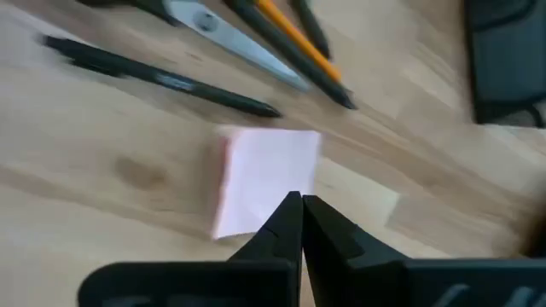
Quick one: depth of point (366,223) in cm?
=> 23.9 centimetres
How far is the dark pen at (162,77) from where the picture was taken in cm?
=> 16.9 centimetres
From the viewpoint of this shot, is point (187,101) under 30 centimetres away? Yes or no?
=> Yes
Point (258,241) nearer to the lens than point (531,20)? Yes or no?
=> Yes
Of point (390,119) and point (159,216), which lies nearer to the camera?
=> Point (159,216)
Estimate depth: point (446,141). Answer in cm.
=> 24.5 centimetres
